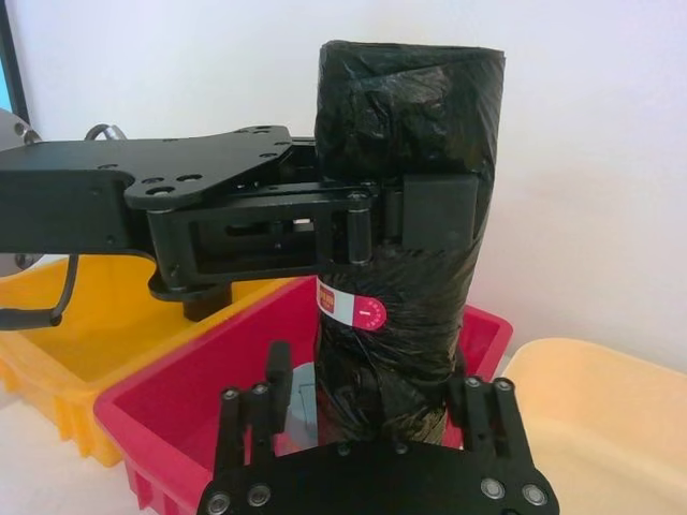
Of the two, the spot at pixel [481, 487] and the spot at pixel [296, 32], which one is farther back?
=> the spot at pixel [296, 32]
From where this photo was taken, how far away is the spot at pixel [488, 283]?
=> 15.3 inches
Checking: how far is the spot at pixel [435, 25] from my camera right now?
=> 13.5 inches
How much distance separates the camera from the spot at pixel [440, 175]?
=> 3.8 inches
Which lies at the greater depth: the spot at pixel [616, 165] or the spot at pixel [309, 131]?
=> the spot at pixel [309, 131]
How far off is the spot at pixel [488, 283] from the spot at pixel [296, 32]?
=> 11.9 inches
